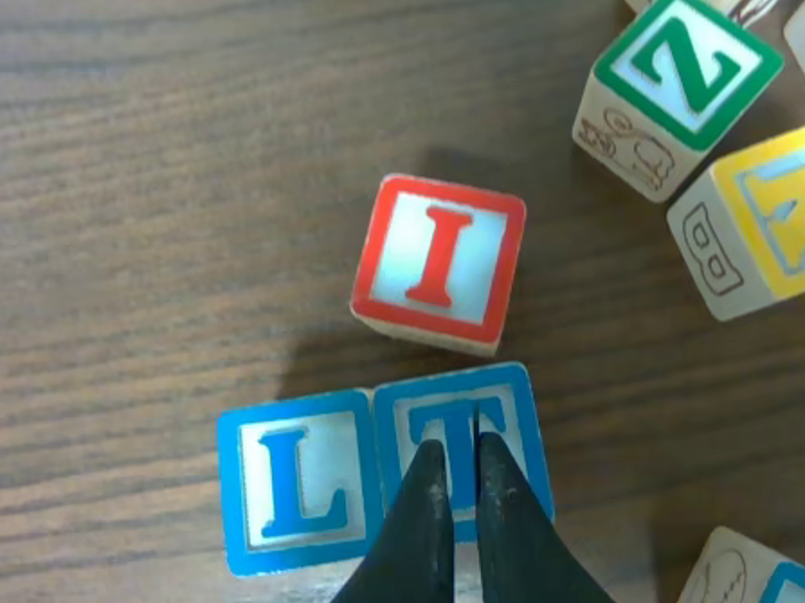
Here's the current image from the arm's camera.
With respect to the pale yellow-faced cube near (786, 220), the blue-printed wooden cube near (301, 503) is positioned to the left in the frame.
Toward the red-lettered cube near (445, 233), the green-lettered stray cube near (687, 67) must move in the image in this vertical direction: down.
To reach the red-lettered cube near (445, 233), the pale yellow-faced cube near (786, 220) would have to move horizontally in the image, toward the left.
